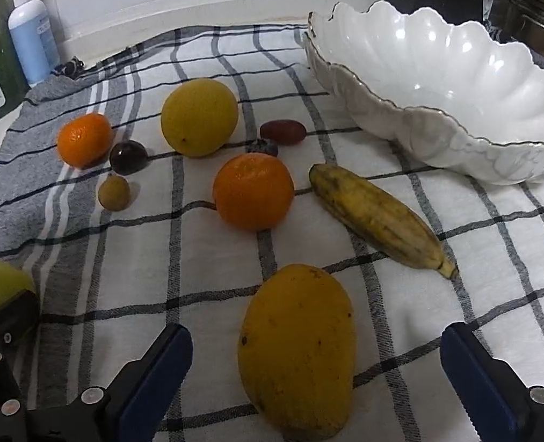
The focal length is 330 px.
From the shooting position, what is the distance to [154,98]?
306mm

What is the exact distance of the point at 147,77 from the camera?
0.34 meters

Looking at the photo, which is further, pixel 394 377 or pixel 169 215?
pixel 169 215

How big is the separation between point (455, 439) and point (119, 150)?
27.1 centimetres

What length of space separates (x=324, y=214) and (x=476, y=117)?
8.42 inches

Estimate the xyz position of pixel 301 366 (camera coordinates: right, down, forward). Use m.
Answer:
(0.010, 0.054, 0.115)

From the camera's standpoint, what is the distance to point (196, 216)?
20.4cm

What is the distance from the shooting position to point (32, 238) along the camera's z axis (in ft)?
0.65

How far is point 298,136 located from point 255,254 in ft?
0.33

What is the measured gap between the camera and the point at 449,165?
0.19 metres

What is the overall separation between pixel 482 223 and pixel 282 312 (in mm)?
156

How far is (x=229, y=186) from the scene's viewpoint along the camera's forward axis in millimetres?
178

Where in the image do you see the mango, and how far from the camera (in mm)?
[295,349], 118 mm

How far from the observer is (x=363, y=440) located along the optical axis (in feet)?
0.39

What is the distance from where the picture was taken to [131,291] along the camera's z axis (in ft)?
0.57

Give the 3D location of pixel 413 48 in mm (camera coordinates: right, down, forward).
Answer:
(158, -203, 322)

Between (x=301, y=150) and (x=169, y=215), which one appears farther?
(x=301, y=150)

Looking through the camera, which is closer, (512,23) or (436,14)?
(436,14)
